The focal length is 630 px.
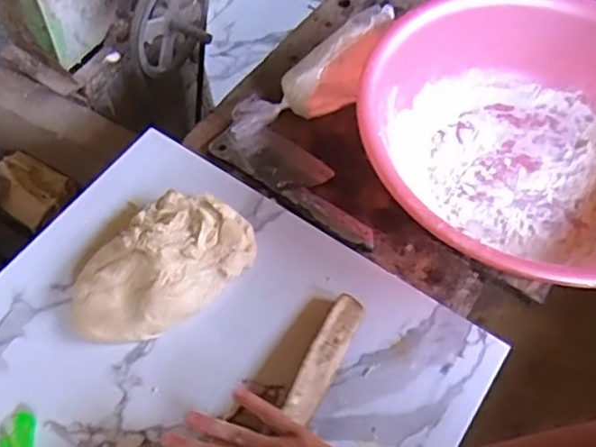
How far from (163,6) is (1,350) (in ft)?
2.162

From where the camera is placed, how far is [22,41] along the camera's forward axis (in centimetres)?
106.1

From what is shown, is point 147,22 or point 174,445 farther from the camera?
point 147,22

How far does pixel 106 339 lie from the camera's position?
2.103 feet

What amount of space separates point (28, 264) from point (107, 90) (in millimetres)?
490

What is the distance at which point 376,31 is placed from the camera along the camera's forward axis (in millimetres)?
808

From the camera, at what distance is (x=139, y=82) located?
1.142 meters

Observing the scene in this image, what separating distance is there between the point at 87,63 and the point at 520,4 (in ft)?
2.315

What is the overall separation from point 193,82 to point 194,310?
79.3 cm

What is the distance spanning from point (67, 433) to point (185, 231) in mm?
230

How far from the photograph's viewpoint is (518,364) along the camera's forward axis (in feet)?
5.783

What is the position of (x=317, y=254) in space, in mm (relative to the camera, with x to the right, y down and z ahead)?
(23, 36, 725)

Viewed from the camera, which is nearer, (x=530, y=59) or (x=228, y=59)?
(x=530, y=59)

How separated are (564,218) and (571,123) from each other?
0.525 ft

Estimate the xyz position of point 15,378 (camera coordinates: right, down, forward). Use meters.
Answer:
(-0.283, 0.156, 0.634)

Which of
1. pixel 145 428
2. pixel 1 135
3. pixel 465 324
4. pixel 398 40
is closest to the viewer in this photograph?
pixel 145 428

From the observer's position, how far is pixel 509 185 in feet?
2.591

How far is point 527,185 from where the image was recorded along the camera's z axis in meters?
0.792

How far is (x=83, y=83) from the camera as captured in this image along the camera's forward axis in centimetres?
106.8

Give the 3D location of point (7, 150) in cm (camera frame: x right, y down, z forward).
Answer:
(-56.4, -14.1, 122.7)

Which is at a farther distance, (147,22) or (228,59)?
(228,59)

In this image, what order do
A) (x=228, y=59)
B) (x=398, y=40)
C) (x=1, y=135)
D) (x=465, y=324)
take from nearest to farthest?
(x=465, y=324)
(x=398, y=40)
(x=1, y=135)
(x=228, y=59)

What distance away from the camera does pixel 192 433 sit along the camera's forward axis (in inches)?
22.46
